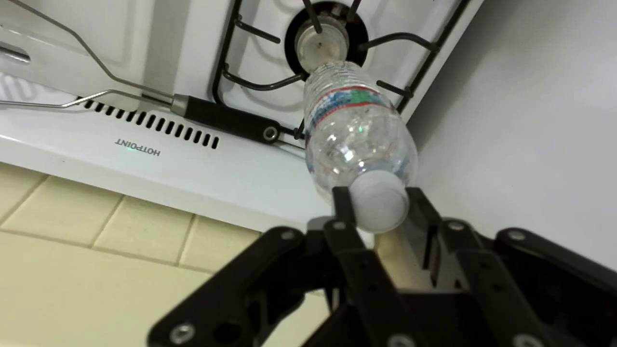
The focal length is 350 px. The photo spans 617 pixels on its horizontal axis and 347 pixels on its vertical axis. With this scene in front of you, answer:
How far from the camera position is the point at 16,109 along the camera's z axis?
359mm

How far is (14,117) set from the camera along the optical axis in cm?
35.5

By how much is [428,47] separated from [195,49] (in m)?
0.258

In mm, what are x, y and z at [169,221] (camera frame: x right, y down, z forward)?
(-162, 54, 404)

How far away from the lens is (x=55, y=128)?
0.365 m

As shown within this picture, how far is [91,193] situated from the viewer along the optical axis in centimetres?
39.6

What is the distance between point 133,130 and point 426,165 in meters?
0.380

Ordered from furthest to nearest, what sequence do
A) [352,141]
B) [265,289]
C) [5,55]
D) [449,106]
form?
1. [449,106]
2. [5,55]
3. [352,141]
4. [265,289]

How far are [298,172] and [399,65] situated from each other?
183 mm

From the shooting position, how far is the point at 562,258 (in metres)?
0.106

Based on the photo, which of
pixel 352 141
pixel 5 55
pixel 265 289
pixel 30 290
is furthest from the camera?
pixel 5 55

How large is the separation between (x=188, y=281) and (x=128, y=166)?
137mm

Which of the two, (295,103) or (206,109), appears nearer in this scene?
(206,109)

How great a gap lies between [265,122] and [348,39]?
138 millimetres

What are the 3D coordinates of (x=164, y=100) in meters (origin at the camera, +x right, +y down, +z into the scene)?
(-0.176, -0.089, 0.422)

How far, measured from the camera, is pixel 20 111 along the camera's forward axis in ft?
1.178

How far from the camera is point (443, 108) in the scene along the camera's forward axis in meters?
0.487

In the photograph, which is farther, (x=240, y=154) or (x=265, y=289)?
(x=240, y=154)

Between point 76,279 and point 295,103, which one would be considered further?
point 295,103

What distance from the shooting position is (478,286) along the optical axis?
0.089m

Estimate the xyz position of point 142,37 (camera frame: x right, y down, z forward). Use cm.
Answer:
(-16.8, -13.7, 35.3)

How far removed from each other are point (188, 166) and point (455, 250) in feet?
1.144

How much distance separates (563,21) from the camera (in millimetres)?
342
